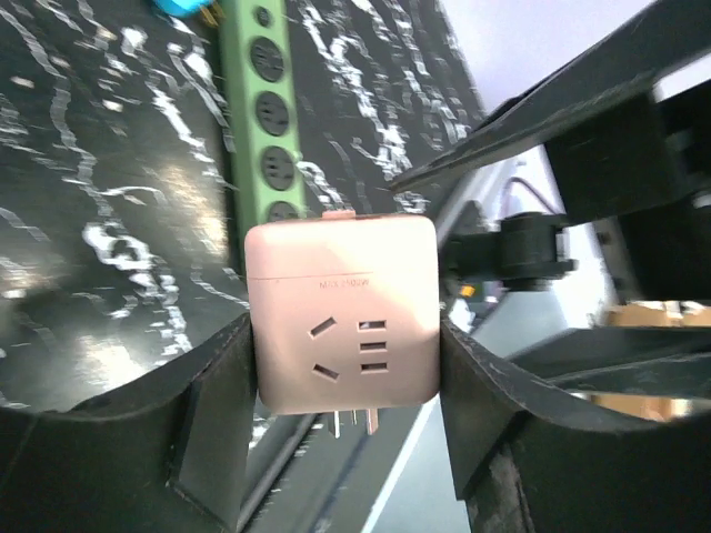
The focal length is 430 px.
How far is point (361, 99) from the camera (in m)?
0.475
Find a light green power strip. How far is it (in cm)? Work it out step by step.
Position in the image: (256, 24)
Edge pixels: (231, 124), (296, 118)
Size in the image = √((296 - 231)² + (124 - 118)²) = 65 px
Actual size ≈ 5.3 cm
Distance = focal length × actual size / size in the image = 430 × 5.3 / 65 = 35.1 cm
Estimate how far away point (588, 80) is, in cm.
12.6
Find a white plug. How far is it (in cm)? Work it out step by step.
Position in the image: (344, 288)
Edge pixels: (253, 325), (439, 318)
Size in the image = √((439 - 253)² + (325 - 318)²) = 186 px
Actual size ≈ 5.4 cm
Distance = focal length × actual size / size in the image = 430 × 5.4 / 186 = 12.5 cm
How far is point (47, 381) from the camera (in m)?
0.252
